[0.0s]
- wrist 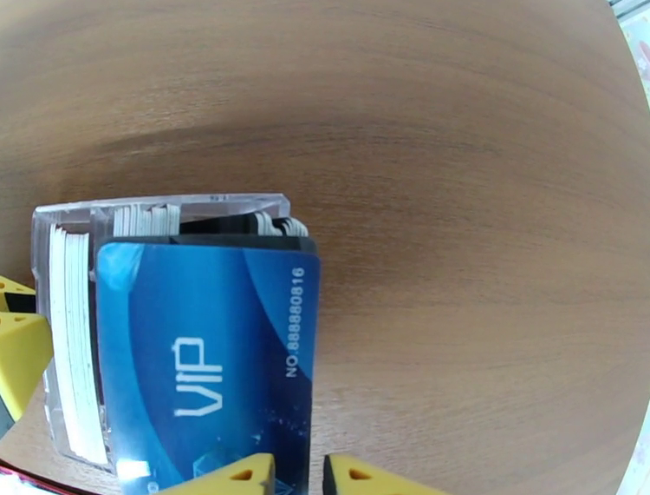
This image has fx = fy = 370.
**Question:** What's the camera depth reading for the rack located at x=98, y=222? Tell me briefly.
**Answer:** 9.7 centimetres or so.

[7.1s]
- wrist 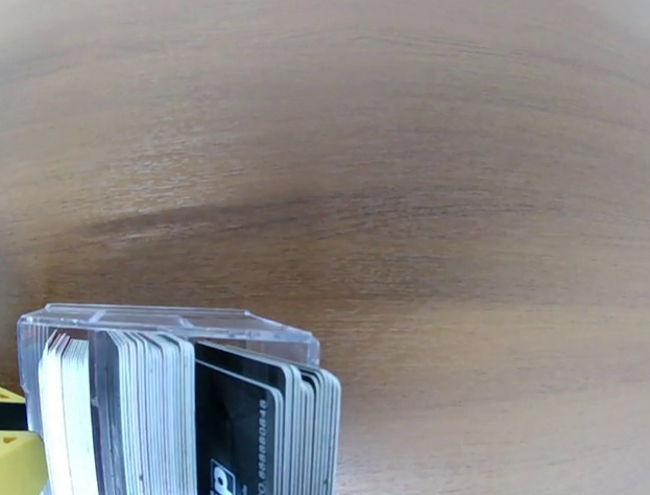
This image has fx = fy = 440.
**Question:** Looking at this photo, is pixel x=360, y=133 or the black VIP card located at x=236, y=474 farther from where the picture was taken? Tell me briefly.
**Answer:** Pixel x=360, y=133, it's more distant.

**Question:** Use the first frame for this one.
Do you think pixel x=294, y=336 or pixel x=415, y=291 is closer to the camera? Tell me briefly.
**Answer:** Pixel x=294, y=336, it seems.

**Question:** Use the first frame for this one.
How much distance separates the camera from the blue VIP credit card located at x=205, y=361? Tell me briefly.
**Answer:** That's 7.9 centimetres.

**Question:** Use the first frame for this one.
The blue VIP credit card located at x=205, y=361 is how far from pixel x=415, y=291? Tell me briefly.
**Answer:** Roughly 12.5 centimetres.

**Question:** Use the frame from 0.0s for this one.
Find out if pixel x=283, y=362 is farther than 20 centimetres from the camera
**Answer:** No

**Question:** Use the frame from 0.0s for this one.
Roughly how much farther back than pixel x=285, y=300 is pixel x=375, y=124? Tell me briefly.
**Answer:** By about 9.4 centimetres.

